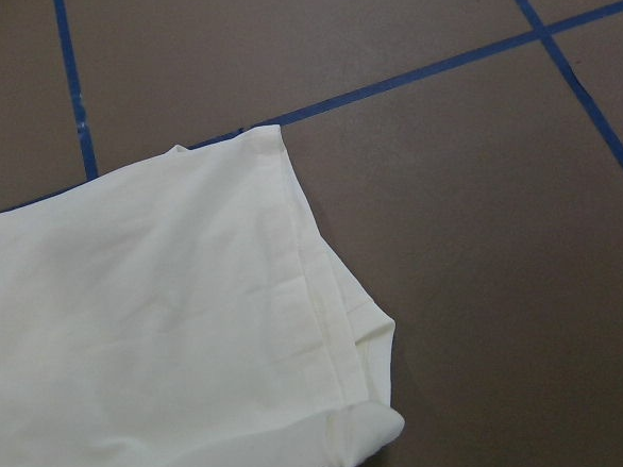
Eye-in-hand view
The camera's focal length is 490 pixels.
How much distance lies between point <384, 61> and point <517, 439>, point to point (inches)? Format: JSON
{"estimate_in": 11.9}
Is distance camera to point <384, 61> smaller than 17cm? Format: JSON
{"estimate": false}
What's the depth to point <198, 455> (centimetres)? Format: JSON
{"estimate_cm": 30.9}
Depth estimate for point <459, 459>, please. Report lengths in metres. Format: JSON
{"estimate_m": 0.304}
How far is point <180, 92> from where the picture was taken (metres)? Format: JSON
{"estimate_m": 0.424}
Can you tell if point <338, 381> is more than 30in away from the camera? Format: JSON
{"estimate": false}
